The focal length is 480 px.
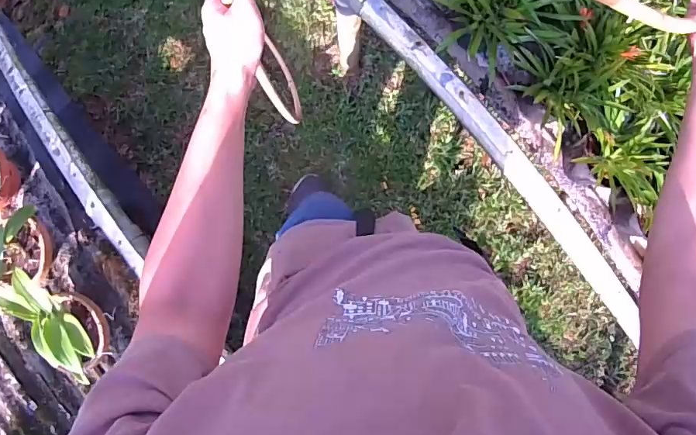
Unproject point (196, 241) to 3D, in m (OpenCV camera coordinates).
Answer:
(-0.133, 0.022, 0.405)

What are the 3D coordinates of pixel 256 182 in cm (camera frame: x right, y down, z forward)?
(-27.7, -10.6, 143.7)

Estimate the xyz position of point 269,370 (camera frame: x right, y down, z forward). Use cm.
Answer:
(-4.5, 8.8, 26.3)

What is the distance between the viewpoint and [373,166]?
146.6 centimetres

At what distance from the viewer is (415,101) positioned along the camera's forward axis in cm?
149.6

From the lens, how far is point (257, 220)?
4.766ft

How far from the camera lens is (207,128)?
434 millimetres

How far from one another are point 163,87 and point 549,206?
119.4 cm

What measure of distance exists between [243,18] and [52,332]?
0.502m

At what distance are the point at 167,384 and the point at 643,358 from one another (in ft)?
1.247

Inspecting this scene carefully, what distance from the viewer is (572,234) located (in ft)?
2.861

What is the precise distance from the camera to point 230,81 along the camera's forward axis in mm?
439

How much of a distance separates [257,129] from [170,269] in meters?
1.100

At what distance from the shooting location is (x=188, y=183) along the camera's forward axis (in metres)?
0.424

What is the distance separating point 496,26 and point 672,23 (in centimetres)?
37.2

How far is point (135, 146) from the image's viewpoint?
1.431 m

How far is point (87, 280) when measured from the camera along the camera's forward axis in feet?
2.711
